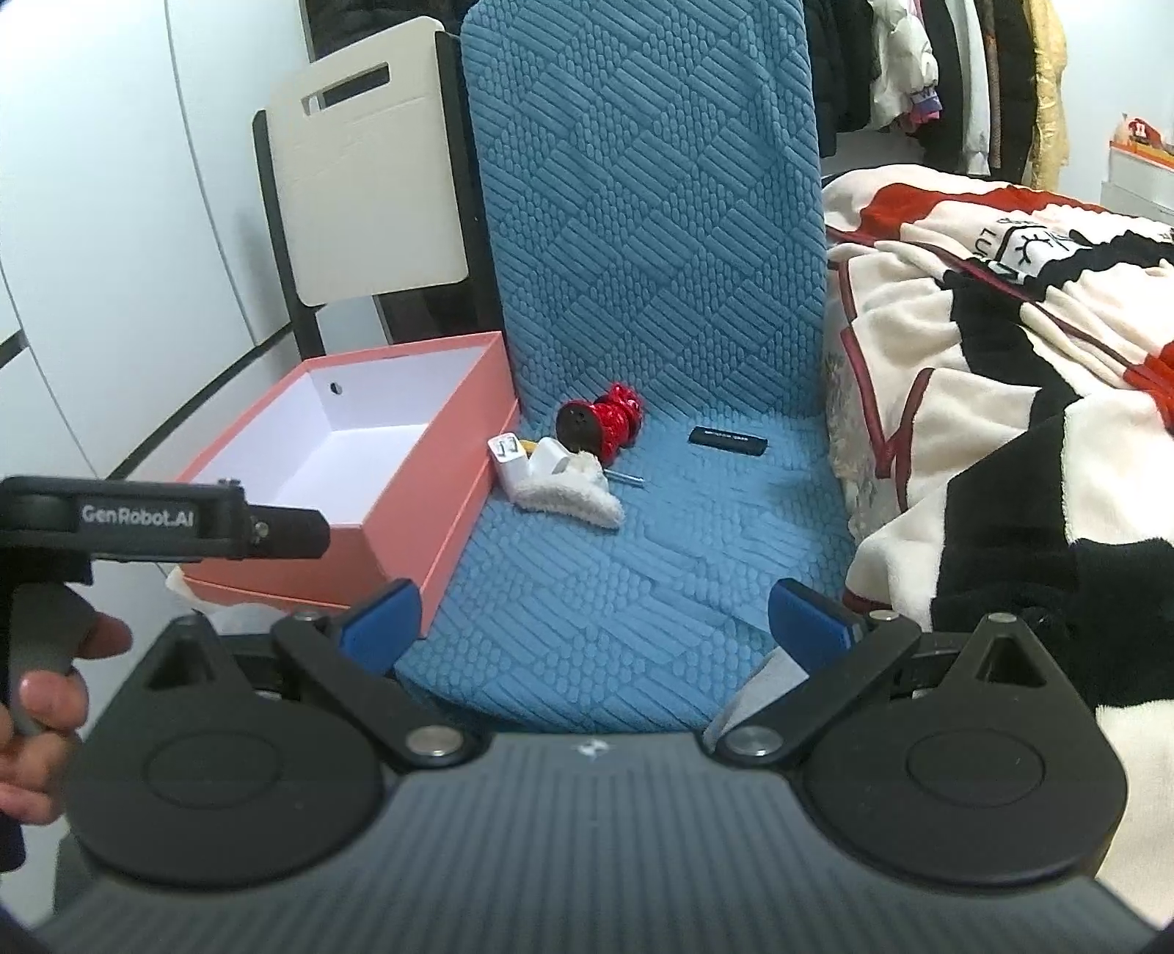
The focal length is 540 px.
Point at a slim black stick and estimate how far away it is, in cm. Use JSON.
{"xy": [728, 438], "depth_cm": 56.0}
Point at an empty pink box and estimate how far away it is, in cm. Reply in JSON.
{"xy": [352, 470], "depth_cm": 64.0}
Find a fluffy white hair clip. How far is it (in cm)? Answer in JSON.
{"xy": [577, 500], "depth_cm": 48.8}
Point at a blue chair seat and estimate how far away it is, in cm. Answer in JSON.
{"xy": [624, 587], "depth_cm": 42.7}
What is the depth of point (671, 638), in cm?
38.0
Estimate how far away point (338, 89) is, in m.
0.532
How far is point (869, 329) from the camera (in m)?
0.379
